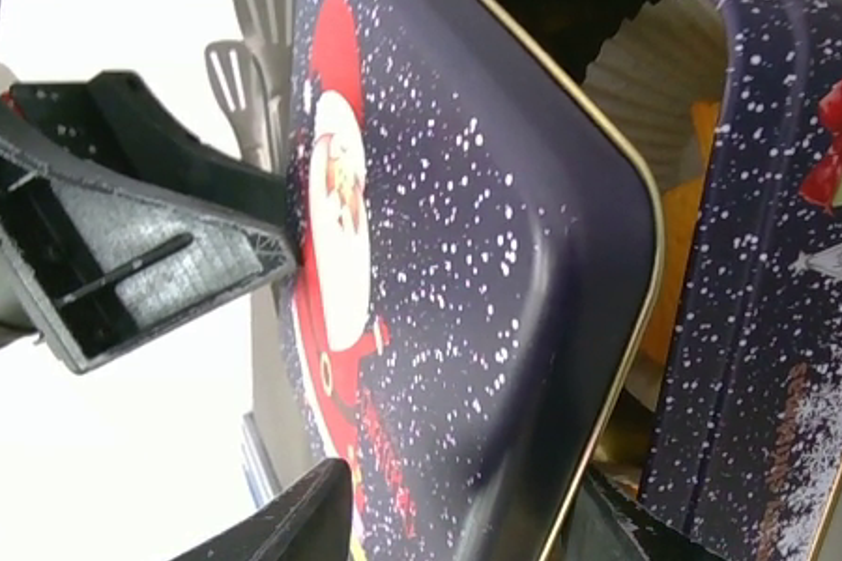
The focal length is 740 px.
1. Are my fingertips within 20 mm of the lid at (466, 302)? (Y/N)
N
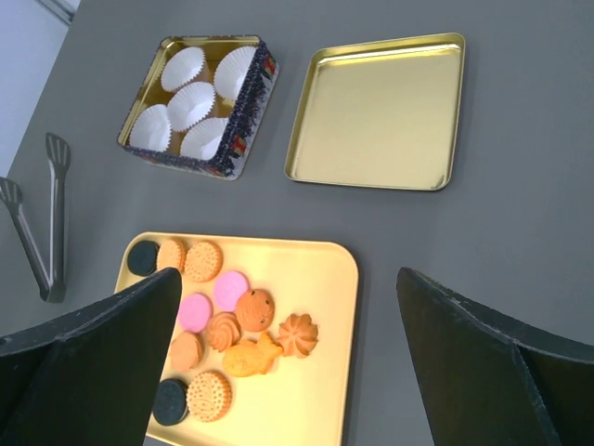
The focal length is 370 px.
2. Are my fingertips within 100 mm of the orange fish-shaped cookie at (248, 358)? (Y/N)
N
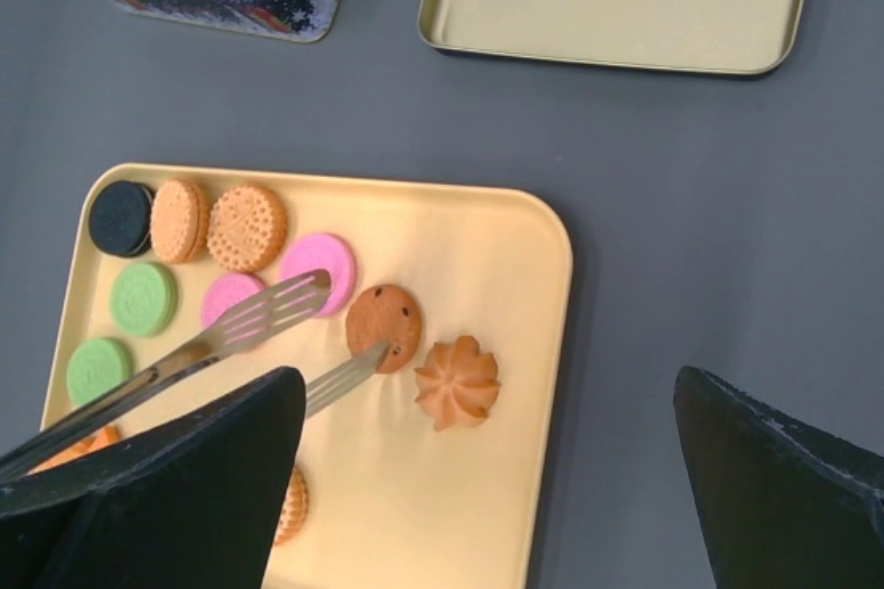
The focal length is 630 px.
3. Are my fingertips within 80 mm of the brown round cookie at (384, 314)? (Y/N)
N
